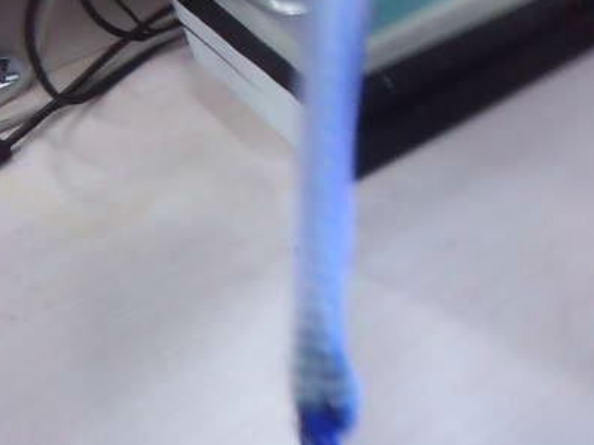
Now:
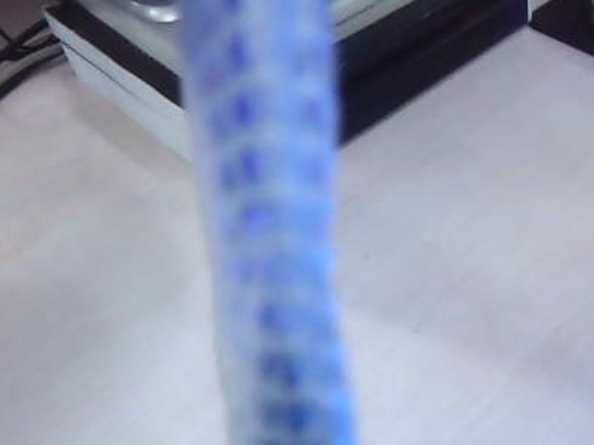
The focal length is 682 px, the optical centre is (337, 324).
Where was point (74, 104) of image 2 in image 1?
[191, 85]
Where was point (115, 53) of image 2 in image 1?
[234, 39]
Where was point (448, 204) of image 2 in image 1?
[535, 199]
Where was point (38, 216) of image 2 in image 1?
[154, 184]
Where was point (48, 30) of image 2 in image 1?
[174, 15]
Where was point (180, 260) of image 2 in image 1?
[277, 232]
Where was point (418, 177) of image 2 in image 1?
[508, 171]
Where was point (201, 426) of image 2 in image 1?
[286, 382]
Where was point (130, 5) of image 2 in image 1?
out of view
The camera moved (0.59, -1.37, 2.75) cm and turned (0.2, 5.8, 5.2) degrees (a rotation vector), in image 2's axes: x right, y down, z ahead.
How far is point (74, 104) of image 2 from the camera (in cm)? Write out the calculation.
In image 1: (191, 85)
Lens distortion: small
With the camera's turn undone = (191, 85) rotated by (-0.2, -5.8, -5.2) degrees = (95, 99)
Disparity in x = 95 - 74 = 21 px
Pixels from centre = 95 - 337 = -242 px
Depth = (focal length × move right - pixels from centre × move ahead) / disparity = (682 × 0.59 - (-242) × 2.75) / 21 = (402.38 - (-665.5)) / 21 = 1067.88 / 21 = 50.9 cm
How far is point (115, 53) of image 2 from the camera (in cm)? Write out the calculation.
In image 1: (234, 39)
Lens distortion: small
With the camera's turn undone = (234, 39) rotated by (-0.2, -5.8, -5.2) degrees = (136, 49)
Disparity in x = 136 - 115 = 21 px
Pixels from centre = 136 - 337 = -201 px
Depth = (focal length × move right - pixels from centre × move ahead) / disparity = (682 × 0.59 - (-201) × 2.75) / 21 = (402.38 - (-552.75)) / 21 = 955.13 / 21 = 45.5 cm
